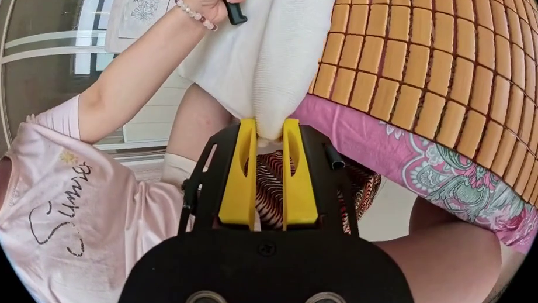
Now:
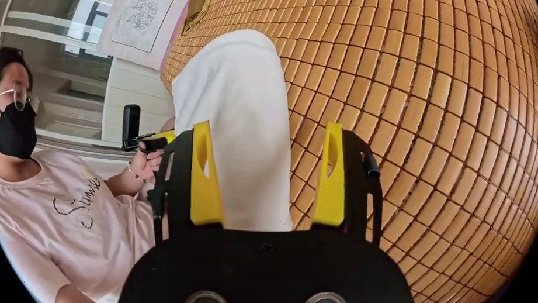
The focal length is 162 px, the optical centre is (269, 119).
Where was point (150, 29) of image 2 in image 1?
[156, 18]
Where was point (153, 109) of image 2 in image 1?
[173, 101]
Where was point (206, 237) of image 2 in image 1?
on the gripper
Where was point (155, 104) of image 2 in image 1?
[174, 95]
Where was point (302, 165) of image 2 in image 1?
[394, 30]
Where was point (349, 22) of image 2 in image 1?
out of view
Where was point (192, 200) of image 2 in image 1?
on the gripper
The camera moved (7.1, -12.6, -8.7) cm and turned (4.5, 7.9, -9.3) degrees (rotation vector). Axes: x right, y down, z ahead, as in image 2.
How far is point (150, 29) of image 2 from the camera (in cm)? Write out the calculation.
Same point in image 1: (156, 18)
Lens distortion: too large to triangulate
Depth by eye ≈ 89.2 cm
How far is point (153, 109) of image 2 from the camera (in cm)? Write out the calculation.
Same point in image 1: (173, 101)
Lens distortion: too large to triangulate
Depth by eye ≈ 129.8 cm
